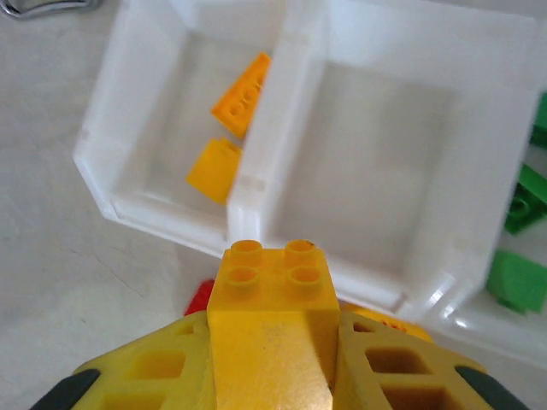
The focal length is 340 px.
(1) what is distance of the containers at (261, 145) to the camera
I need it in cm.
Solution: approx. 19.5 cm
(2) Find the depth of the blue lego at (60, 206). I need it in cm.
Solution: blue lego not found
(3) In three-dimensional space, how far apart are point (444, 50) and point (131, 31)? I need it in cm.
Solution: approx. 20.0 cm
